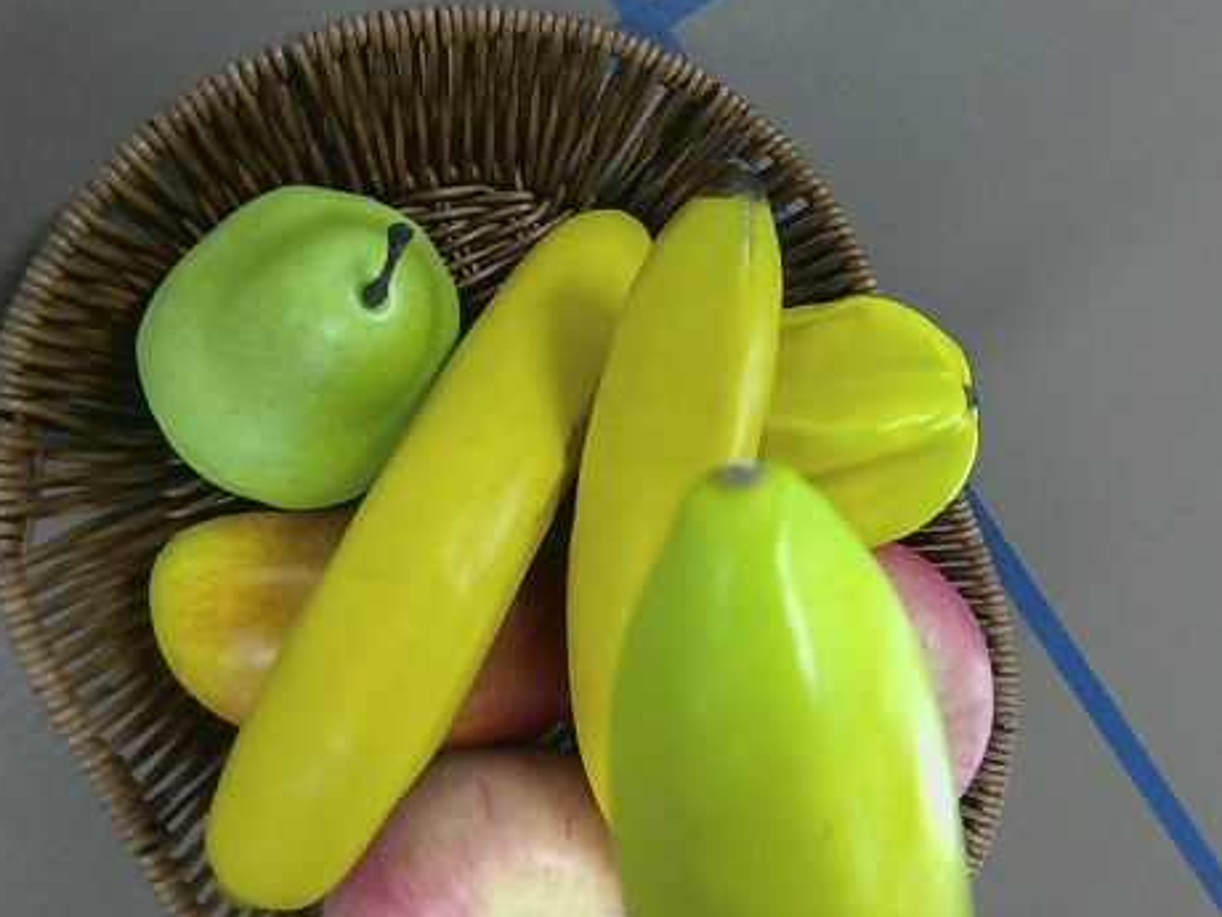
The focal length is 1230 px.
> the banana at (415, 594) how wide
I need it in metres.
0.037 m
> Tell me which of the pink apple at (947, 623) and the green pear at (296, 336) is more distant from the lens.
The pink apple
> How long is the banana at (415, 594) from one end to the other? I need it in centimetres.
17.9 cm
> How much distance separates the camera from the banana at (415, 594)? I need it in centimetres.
25.1 cm
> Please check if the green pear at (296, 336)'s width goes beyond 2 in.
Yes
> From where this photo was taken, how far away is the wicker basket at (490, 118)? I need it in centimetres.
32.7 cm
